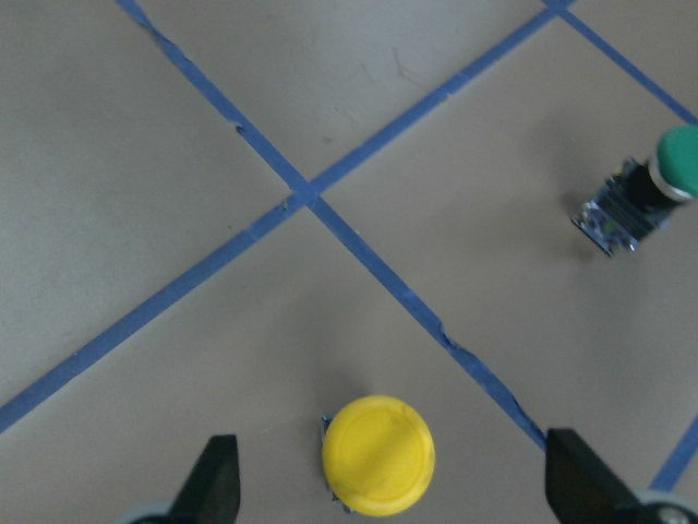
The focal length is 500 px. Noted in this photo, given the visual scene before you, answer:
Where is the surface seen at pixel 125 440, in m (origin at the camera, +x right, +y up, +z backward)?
(-0.107, -0.084, -0.234)

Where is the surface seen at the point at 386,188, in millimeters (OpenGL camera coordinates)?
(18, 41, -296)

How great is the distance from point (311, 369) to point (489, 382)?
9.3 cm

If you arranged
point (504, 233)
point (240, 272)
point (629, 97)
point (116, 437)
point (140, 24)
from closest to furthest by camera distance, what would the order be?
1. point (116, 437)
2. point (240, 272)
3. point (504, 233)
4. point (140, 24)
5. point (629, 97)

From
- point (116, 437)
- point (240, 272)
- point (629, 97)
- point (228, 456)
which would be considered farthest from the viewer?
point (629, 97)

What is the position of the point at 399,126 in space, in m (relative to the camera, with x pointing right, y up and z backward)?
(0.027, 0.082, -0.311)

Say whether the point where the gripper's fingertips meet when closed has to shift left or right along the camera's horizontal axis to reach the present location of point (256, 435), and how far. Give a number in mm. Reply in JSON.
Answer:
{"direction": "left", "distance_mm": 58}

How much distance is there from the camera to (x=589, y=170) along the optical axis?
31.6 cm

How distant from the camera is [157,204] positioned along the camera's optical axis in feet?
0.903

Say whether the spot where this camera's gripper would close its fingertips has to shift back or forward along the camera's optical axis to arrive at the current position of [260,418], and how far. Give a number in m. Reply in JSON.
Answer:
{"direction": "forward", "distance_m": 0.084}

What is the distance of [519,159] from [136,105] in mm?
233

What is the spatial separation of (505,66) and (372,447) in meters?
0.272

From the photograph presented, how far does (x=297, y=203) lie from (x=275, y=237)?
2.4 cm

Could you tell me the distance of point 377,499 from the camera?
0.544ft

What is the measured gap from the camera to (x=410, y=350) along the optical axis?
10.39 inches

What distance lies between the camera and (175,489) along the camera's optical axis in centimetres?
22.9

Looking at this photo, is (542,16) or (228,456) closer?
(228,456)

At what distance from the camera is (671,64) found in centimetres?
35.6

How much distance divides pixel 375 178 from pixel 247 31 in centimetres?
13.1

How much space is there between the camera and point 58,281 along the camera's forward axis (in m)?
0.255

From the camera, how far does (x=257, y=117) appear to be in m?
0.302

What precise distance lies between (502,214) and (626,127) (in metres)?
0.116

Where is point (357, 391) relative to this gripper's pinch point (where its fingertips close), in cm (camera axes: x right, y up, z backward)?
(-1.0, -0.7, -9.4)

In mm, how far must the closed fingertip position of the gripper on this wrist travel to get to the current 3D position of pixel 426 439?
21

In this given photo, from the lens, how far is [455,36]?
342mm

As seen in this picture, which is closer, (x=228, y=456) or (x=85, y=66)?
(x=228, y=456)

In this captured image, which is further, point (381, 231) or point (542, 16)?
point (542, 16)
